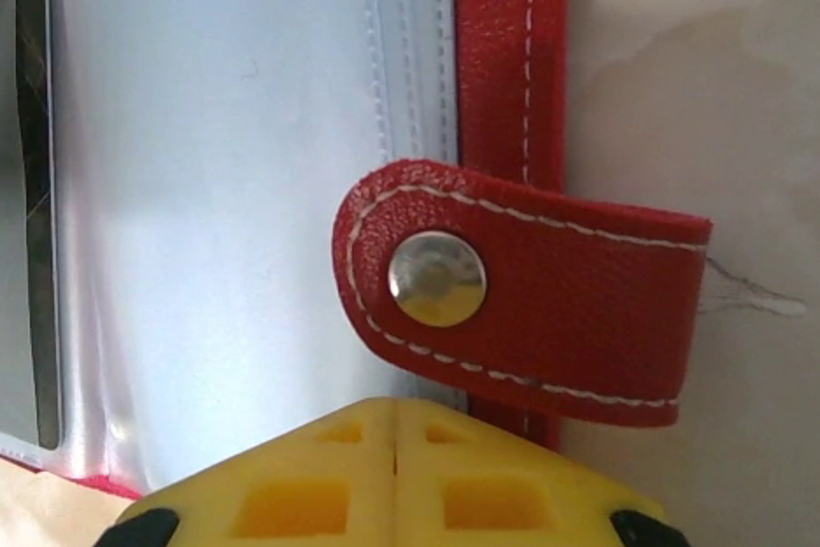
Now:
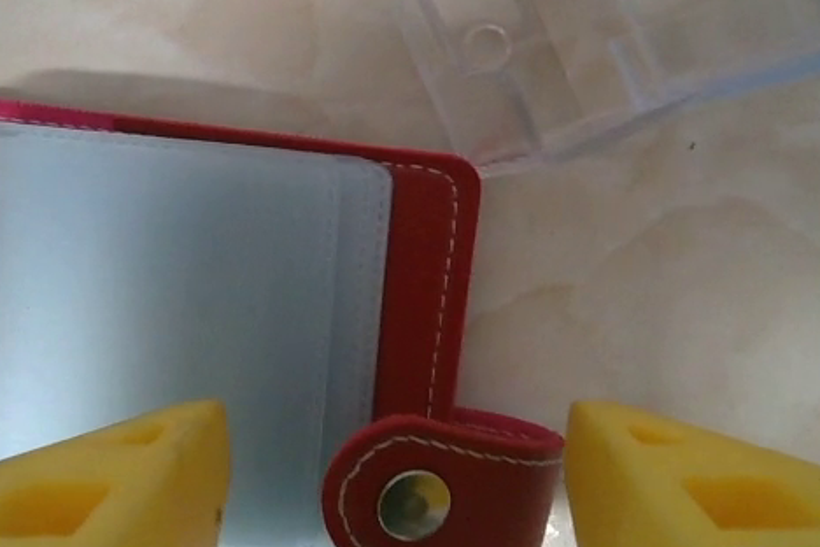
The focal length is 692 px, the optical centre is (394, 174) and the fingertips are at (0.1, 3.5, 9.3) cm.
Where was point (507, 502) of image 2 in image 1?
[583, 289]
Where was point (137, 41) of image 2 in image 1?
out of view
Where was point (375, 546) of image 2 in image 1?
[398, 331]
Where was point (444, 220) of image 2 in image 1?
out of view
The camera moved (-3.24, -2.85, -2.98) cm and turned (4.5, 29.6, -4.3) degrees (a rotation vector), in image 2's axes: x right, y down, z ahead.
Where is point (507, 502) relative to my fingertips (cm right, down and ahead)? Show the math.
Match in image 1: (583, 289)
Lens distortion: small
With the camera's turn undone = (583, 289) rotated by (-4.5, -29.6, 4.3) degrees = (206, 347)
Parallax in x = 206 − 507 = -301 px
Pixels from centre = 206 − 394 = -188 px
Depth = (focal length × move right − pixels from centre × move ahead) ÷ parallax = (692 × (-3.24) − (-188) × (-2.98)) ÷ (-301) = (-2242.08 − 560.24) ÷ (-301) = -2802.32 ÷ (-301) = 9.3 cm
Right of the camera = (x − centre x) × depth ÷ focal length = (507 − 394) × 9.3 ÷ 692 = 1.5 cm
Down from the camera = (y − centre y) × depth ÷ focal length = (502 − 174) × 9.3 ÷ 692 = 4.4 cm
Offset = (right, down, depth) − fingertips = (1.5, 4.4, 9.3) − (0.1, 3.5, 9.3) = (1.4, 0.9, 0.0) cm
Would the fingertips close on that exact spot? yes
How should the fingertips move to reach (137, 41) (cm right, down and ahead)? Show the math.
Match in image 1: out of view, so can't triangulate
Estimated depth ≈ 11.2 cm
Right of the camera = (x − centre x) × depth ÷ focal length = (137 − 394) × 11.2 ÷ 692 = -4.2 cm
Down from the camera = (y − centre y) × depth ÷ focal length = (41 − 174) × 11.2 ÷ 692 = -2.2 cm
Offset = (right, down, depth) − fingertips = (-4.2, -2.2, 11.2) − (0.1, 3.5, 9.3) = (-4.3, -5.7, 1.9) cm
Would the fingertips close on that exact spot? no
